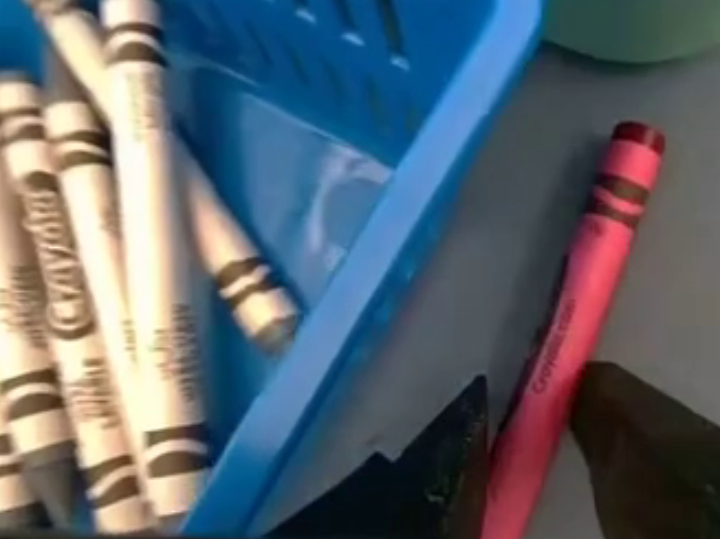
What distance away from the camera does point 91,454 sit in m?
0.106

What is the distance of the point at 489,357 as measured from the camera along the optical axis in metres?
0.101

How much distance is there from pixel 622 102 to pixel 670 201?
0.016 m

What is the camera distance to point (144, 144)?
109 mm

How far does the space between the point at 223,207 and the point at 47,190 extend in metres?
0.026

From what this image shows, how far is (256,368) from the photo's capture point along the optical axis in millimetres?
112

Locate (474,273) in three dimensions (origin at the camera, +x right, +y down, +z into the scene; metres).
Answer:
(0.017, 0.001, 0.103)

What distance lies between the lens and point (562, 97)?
4.02 inches

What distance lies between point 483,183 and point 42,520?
84 mm

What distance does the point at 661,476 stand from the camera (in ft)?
0.231

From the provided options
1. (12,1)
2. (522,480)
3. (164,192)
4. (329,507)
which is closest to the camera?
(329,507)

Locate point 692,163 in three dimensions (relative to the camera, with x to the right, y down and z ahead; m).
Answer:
(0.046, -0.015, 0.093)

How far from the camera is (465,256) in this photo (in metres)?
0.104

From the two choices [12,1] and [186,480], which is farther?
[12,1]

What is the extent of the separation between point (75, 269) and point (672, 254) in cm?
8.6

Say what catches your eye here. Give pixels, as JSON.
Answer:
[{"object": "blue tray", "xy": [408, 130]}]

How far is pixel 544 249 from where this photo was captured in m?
0.101

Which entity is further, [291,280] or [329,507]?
[291,280]
